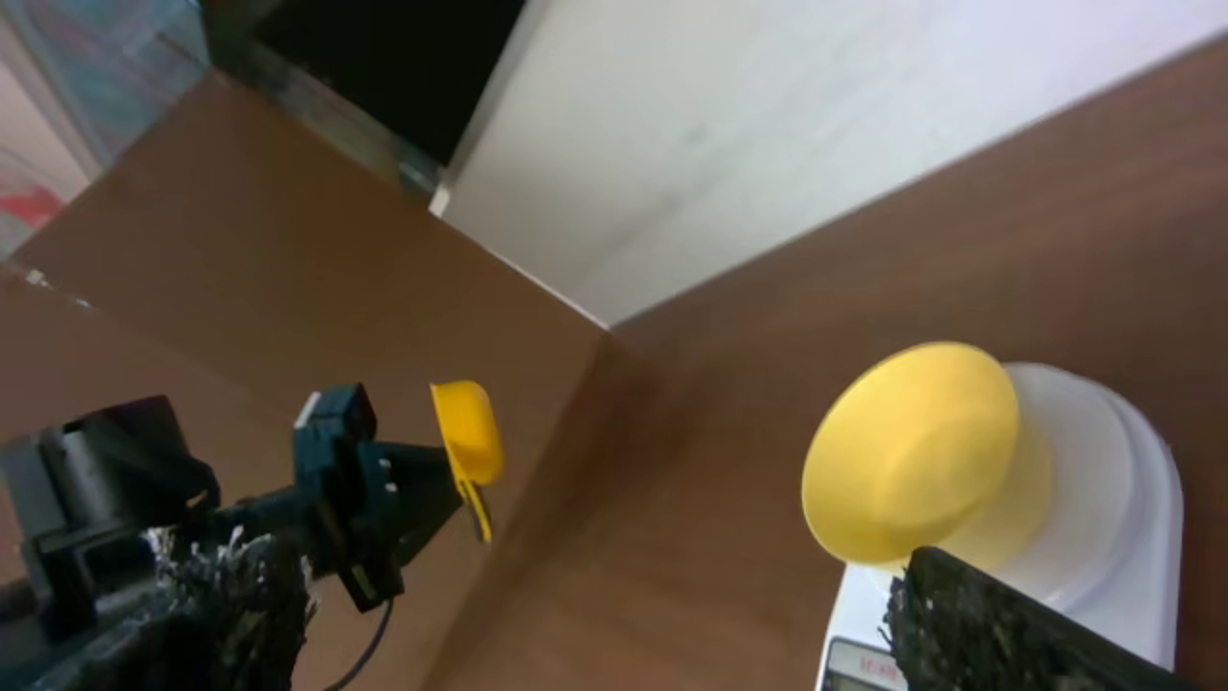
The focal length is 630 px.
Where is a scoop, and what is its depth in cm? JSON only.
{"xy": [465, 436], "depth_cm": 34.5}
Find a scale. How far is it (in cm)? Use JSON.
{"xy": [1113, 503], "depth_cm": 25.2}
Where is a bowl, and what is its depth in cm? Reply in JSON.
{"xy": [920, 455], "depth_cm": 34.2}
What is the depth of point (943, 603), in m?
0.084
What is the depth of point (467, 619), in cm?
89.6
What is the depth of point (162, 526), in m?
0.311
